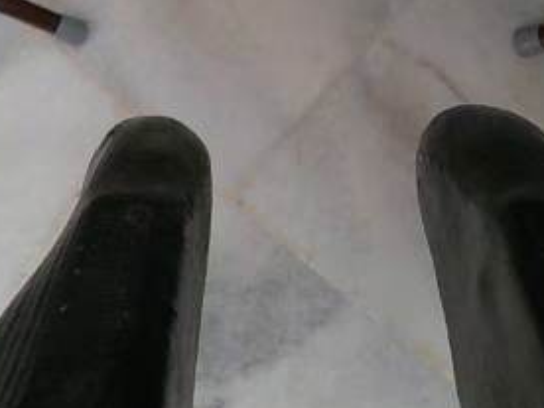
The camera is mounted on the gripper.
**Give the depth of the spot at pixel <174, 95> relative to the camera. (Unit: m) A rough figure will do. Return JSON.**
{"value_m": 0.76}

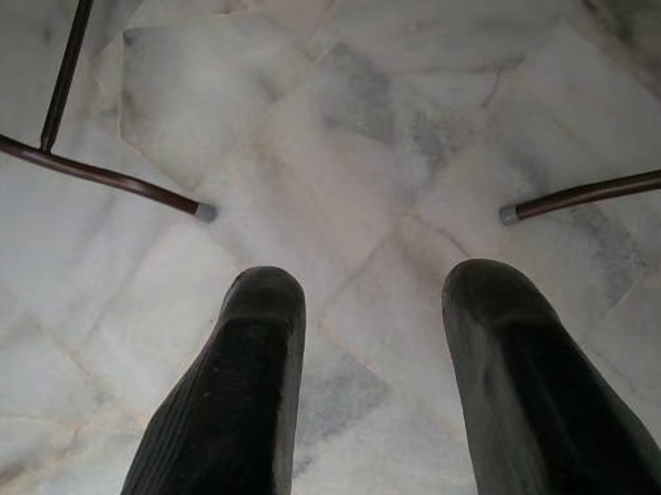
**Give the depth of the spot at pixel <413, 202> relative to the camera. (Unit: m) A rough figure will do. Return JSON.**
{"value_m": 0.76}

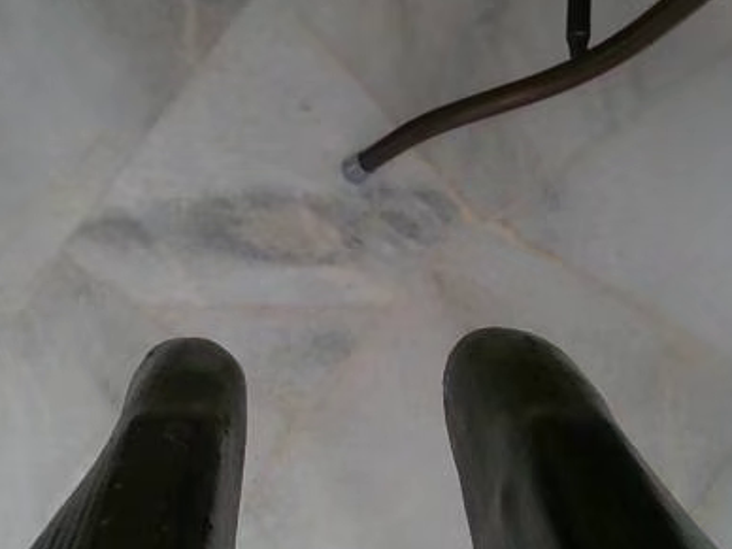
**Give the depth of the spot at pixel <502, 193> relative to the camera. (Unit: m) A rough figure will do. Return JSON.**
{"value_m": 0.75}

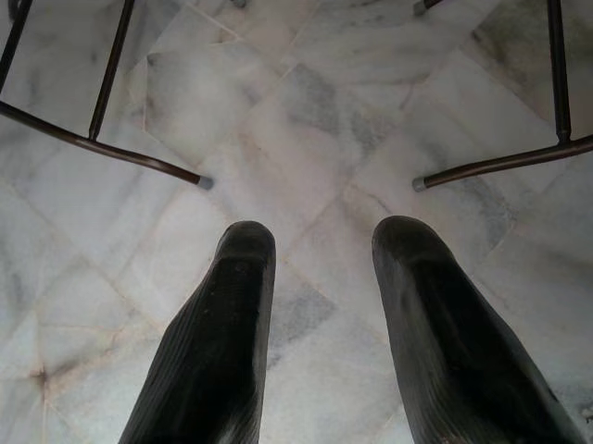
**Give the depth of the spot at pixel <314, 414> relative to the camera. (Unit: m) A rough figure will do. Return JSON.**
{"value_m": 0.66}

